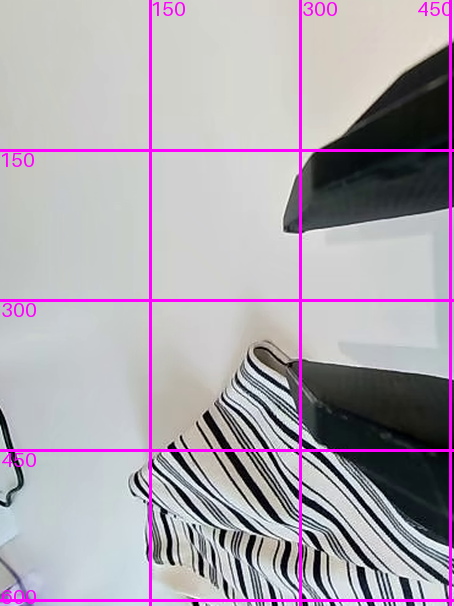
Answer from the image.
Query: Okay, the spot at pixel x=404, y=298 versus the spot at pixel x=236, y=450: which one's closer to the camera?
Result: the spot at pixel x=404, y=298
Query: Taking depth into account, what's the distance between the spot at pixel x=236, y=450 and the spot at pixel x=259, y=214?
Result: 0.111 metres
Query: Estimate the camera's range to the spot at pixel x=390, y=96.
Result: 0.058 metres
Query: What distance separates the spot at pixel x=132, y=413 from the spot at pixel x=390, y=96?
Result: 0.240 metres
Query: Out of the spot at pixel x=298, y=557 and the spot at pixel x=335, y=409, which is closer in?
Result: the spot at pixel x=335, y=409
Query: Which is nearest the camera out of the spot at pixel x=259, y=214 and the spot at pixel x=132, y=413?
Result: the spot at pixel x=259, y=214
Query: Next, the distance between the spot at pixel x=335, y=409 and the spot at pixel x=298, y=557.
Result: 0.160 metres
